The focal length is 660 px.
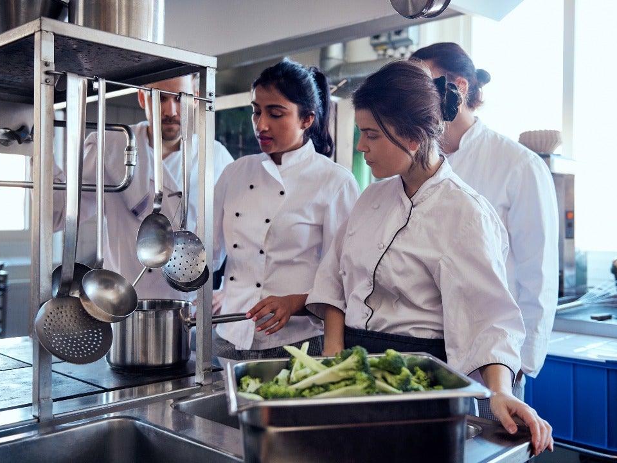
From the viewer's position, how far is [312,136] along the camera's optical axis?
210cm

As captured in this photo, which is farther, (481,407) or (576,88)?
(576,88)

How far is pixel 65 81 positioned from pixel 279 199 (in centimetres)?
77

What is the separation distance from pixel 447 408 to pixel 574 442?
6.13 ft

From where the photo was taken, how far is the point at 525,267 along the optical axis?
1841mm

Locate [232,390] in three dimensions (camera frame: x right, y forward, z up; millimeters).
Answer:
(-90, 776, -188)

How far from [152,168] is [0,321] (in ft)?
11.1

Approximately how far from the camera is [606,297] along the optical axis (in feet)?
10.3

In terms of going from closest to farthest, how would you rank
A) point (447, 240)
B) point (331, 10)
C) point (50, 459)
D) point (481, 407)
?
point (50, 459)
point (447, 240)
point (481, 407)
point (331, 10)

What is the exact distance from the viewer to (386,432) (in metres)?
0.74

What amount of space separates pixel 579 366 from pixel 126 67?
5.92ft

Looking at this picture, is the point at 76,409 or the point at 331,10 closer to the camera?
the point at 76,409

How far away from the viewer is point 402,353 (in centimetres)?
95

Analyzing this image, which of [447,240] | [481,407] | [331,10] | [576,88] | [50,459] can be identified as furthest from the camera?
[576,88]

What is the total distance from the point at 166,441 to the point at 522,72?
3665mm

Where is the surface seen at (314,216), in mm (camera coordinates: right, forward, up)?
(18, 1980, 45)

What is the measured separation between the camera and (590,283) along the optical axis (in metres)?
3.70

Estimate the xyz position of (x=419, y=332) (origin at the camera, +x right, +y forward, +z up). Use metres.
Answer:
(0.23, 1.39, -0.21)

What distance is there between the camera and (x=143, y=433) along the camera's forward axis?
44.7 inches

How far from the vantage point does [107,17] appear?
1325 millimetres

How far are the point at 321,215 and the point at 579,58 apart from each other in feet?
8.55

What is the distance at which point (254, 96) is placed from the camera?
1.99m

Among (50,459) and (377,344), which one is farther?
(377,344)
